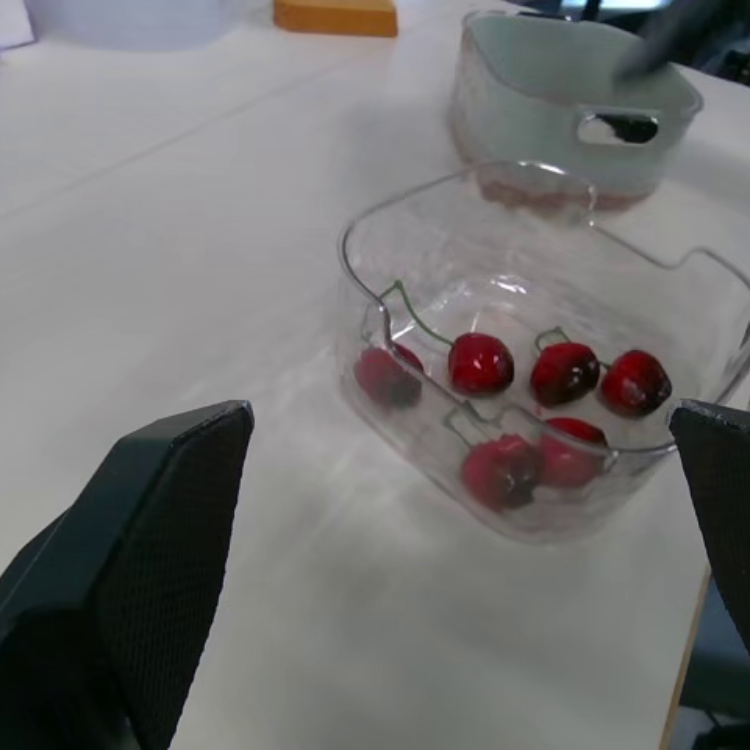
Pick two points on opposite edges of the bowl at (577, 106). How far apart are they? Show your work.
Physical span ≈ 16.1 cm
Endpoints: (458, 66), (681, 141)
Span in pixels = √((681 − 458)² + (141 − 66)²) = 235 px
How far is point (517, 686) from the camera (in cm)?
20.7
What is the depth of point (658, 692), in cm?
21.6
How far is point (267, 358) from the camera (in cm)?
28.7
